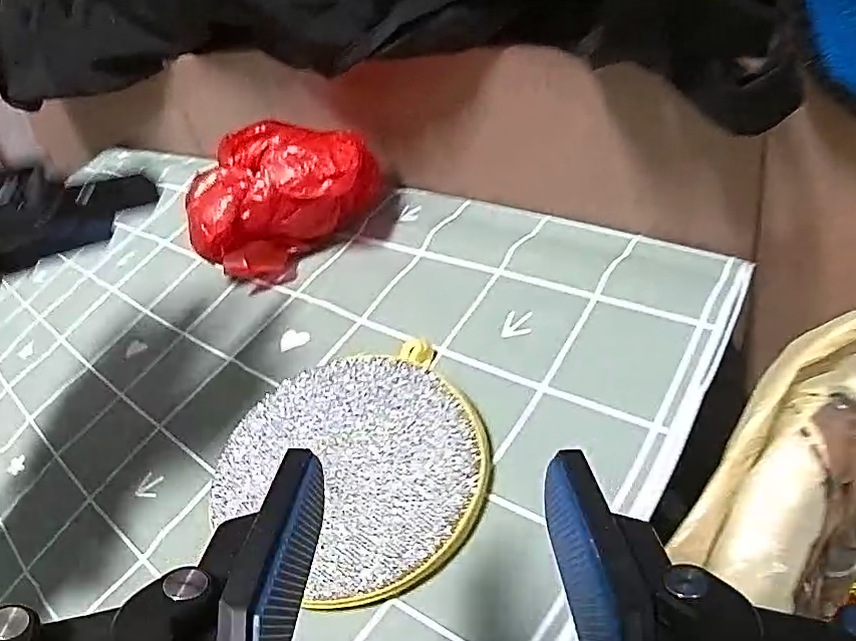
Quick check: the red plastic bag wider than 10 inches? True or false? false
